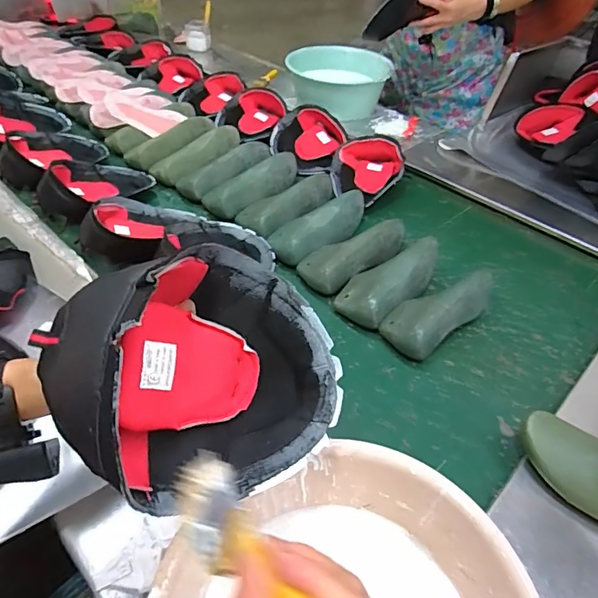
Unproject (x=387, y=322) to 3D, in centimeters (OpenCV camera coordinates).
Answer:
(15.0, 4.0, 79.5)

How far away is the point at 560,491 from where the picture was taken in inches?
22.90

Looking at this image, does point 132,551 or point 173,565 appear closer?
point 173,565

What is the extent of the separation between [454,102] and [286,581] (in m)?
1.549

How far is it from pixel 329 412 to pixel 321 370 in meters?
0.038

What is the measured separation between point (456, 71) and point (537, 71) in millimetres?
303

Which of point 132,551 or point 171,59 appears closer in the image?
point 132,551

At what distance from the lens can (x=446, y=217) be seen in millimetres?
1084

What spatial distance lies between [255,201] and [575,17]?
2237 mm

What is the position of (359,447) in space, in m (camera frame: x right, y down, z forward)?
(0.061, 0.149, 0.473)

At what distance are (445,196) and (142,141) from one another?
770 mm

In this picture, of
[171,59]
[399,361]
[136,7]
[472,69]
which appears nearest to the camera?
[399,361]

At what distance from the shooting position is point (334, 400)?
0.422 meters

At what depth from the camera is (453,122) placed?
1488mm

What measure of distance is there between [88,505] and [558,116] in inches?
56.64

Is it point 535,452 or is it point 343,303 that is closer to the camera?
point 535,452

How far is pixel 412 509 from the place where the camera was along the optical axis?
0.474m

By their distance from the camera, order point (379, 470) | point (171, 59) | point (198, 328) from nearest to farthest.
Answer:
1. point (198, 328)
2. point (379, 470)
3. point (171, 59)

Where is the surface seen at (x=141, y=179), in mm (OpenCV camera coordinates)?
(-365, -278, 1091)

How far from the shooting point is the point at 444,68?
4.575 ft

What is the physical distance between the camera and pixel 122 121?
3.881 feet

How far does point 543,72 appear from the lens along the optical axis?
59.34 inches

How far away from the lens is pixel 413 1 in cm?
113.8
